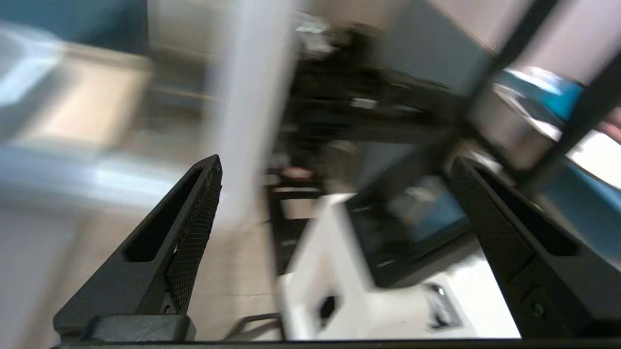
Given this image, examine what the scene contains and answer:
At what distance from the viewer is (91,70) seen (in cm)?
67.0

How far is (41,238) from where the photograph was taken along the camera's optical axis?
1.355ft

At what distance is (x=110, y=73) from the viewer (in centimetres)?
68.1

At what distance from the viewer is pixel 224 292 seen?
1411 mm

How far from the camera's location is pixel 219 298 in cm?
138.7

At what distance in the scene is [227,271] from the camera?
147.7 cm

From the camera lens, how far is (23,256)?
0.387 m

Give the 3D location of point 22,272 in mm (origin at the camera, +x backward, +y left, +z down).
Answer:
(-372, 339, 111)

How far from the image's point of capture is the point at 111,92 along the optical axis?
2.095 feet

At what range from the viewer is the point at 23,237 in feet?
1.323
